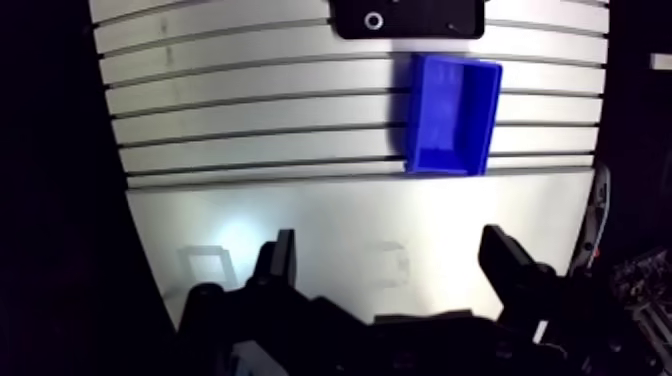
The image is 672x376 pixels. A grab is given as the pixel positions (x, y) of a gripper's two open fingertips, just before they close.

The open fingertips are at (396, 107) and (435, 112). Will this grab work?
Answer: Yes

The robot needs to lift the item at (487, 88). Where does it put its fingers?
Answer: [[463, 118], [501, 117]]

